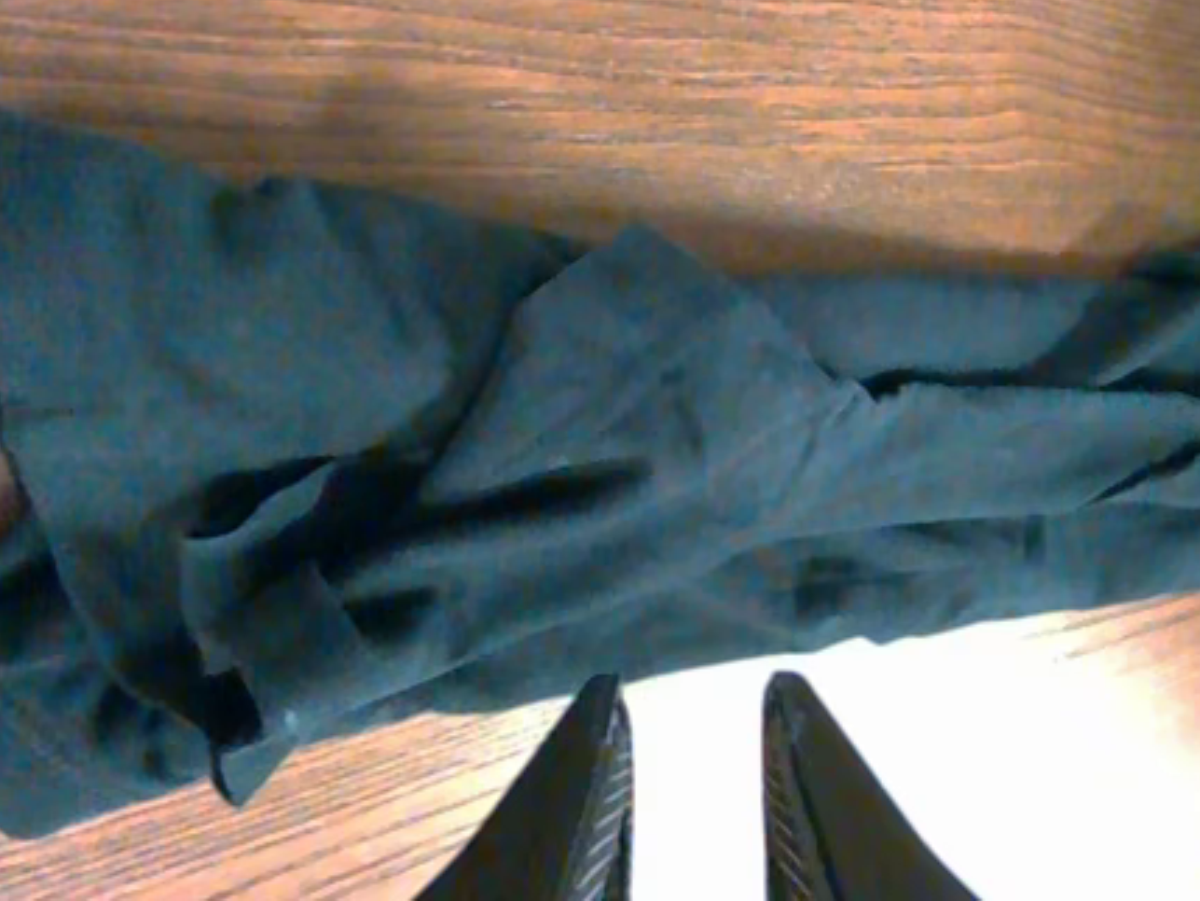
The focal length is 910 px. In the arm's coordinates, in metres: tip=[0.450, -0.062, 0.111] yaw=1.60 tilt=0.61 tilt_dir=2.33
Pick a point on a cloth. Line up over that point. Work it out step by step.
Cloth: at (443, 463)
Where the gripper would land: (462, 531)
Gap right in the picture ≈ -0.003 m
Gap up in the picture ≈ 0.014 m
Picture right, in the arm's axes = (cos(yaw), sin(yaw)) = (cos(1.60), sin(1.60)) = (-0.029, 1.000)
Picture up, in the arm's axes = (-sin(yaw), cos(yaw)) = (-1.000, -0.029)
Move = gap right × picture right + gap up × picture up = -0.003 × (-0.029, 1.000) + 0.014 × (-1.000, -0.029) = (-0.014, -0.003) m
Target = tip + move = (0.450, -0.062) + (-0.014, -0.003) = (0.436, -0.065) m
Length of the move = √((-0.014)² + (-0.003)²) = 0.014 m
Lined up to begin with (within 0.02 m)? 0.014 < 0.02, so yes
